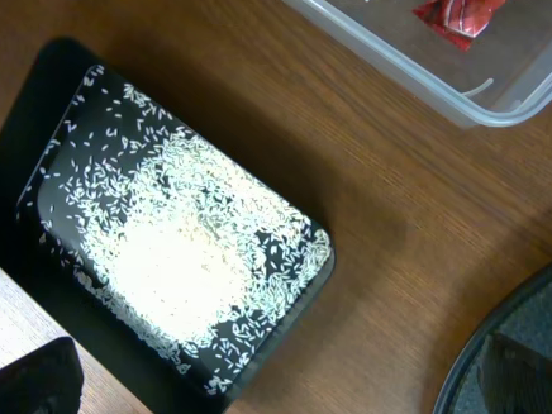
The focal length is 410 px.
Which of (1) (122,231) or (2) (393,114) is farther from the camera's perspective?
(1) (122,231)

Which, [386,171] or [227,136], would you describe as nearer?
[386,171]

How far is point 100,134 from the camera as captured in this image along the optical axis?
345 mm

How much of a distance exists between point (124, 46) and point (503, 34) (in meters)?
0.28

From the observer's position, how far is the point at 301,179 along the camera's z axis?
11.90 inches

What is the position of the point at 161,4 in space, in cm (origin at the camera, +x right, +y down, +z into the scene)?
(-9.1, -16.1, 32.9)

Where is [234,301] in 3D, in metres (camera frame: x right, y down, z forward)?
(-0.032, 0.073, 0.317)

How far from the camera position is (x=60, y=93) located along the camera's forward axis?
0.34m

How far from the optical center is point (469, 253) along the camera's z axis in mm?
272

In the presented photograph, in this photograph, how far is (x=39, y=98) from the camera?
1.079 feet

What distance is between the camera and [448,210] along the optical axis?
274mm

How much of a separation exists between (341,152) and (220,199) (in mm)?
97

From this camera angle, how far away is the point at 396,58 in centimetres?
18.8

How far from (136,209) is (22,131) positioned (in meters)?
0.11

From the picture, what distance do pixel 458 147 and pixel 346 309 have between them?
0.448 ft

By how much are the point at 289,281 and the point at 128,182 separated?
6.09 inches

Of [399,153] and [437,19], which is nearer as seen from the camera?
[437,19]

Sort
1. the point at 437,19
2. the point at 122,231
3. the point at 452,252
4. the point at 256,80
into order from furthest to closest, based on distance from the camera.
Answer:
the point at 122,231
the point at 256,80
the point at 452,252
the point at 437,19

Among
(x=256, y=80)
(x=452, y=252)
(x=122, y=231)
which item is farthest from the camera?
(x=122, y=231)

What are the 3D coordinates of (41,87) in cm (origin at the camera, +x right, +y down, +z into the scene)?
(-18.4, -9.3, 32.5)

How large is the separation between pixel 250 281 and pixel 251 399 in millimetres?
95

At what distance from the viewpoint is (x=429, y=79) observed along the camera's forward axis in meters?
0.18

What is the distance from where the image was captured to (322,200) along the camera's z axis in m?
0.30
